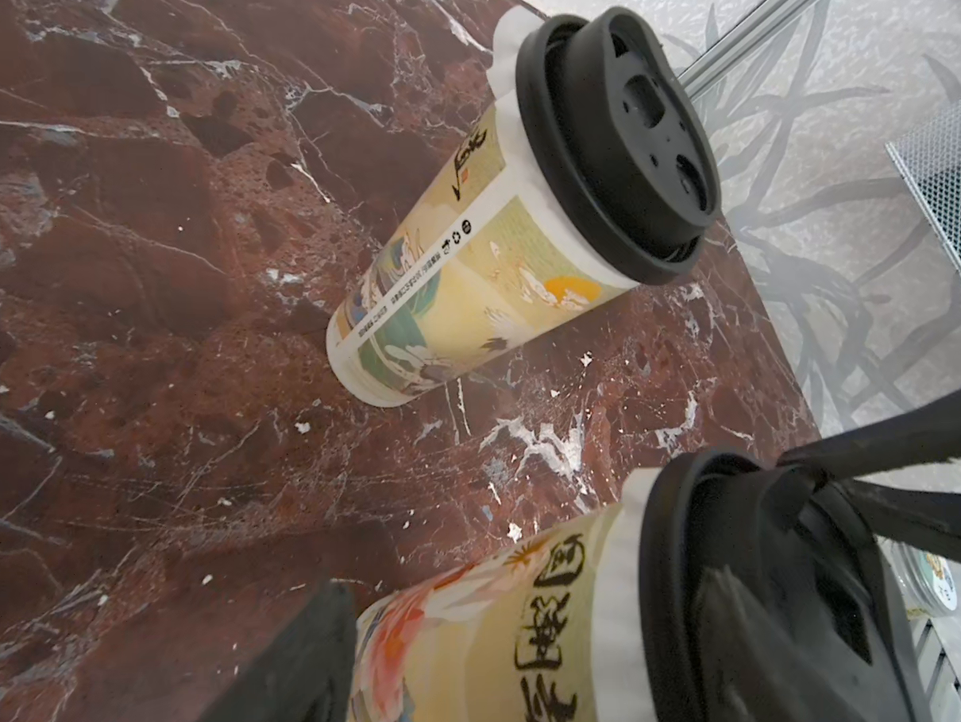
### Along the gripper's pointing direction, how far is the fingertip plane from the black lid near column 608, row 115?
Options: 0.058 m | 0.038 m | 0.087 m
0.087 m

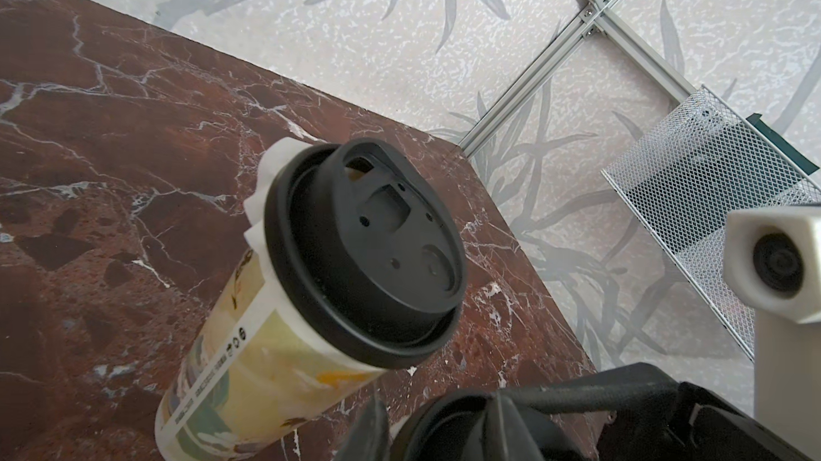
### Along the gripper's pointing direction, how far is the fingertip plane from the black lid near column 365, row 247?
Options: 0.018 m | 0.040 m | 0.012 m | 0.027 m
0.040 m

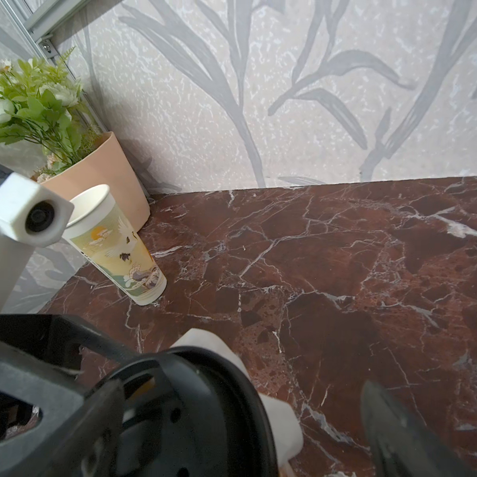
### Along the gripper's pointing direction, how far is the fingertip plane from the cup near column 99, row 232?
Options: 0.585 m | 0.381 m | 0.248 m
0.248 m

